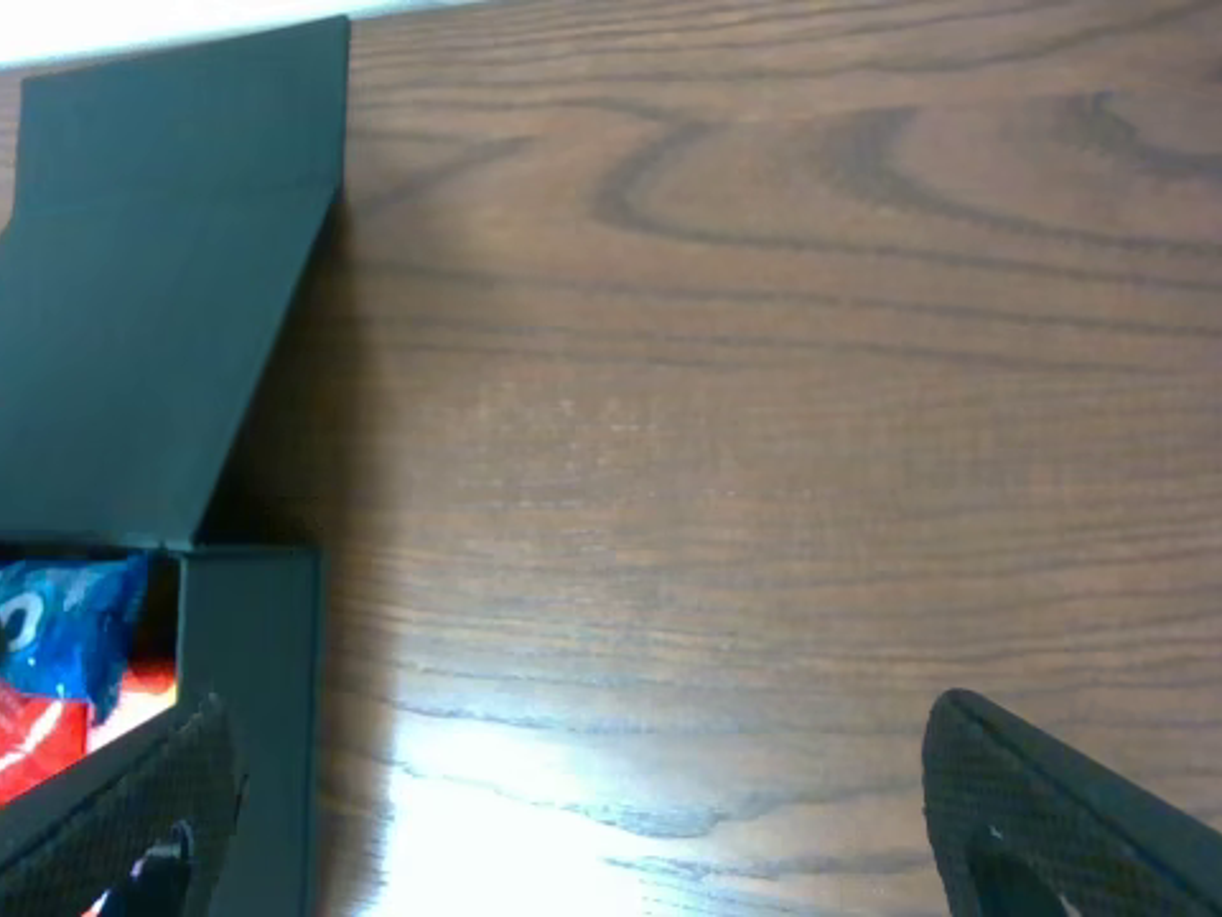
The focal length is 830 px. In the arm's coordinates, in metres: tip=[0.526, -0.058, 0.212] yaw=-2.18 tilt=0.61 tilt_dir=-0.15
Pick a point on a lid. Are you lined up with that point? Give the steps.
Lid: at (57, 424)
Spot straight below the gripper: (748, 614)
Offset right in the picture ≈ -0.269 m
Offset up in the picture ≈ 0.073 m
Picture right, in the arm's axes = (cos(yaw), sin(yaw)) = (cos(-2.18), sin(-2.18)) = (-0.572, -0.820)
Picture up, in the arm's axes = (-sin(yaw), cos(yaw)) = (0.820, -0.572)
Move = offset right × picture right + offset up × picture up = -0.269 × (-0.572, -0.820) + 0.073 × (0.820, -0.572) = (0.214, 0.179) m
Goal = tip + move = (0.526, -0.058) + (0.214, 0.179) = (0.740, 0.121) m
Distance to move = √(0.214² + 0.179²) = 0.279 m
Lined up (within 0.02 m)? 0.279 ≥ 0.02, so no
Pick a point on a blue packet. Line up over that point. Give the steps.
Blue packet: at (62, 602)
Spot straight below the gripper: (748, 614)
Offset right in the picture ≈ -0.220 m
Offset up in the picture ≈ 0.004 m
Picture right, in the arm's axes = (cos(yaw), sin(yaw)) = (cos(-2.18), sin(-2.18)) = (-0.572, -0.820)
Picture up, in the arm's axes = (-sin(yaw), cos(yaw)) = (0.820, -0.572)
Move = offset right × picture right + offset up × picture up = -0.220 × (-0.572, -0.820) + 0.004 × (0.820, -0.572) = (0.129, 0.178) m
Goal = tip + move = (0.526, -0.058) + (0.129, 0.178) = (0.655, 0.120) m
Distance to move = √(0.129² + 0.178²) = 0.220 m
Lined up already (within 0.02 m)? 0.220 ≥ 0.02, so no
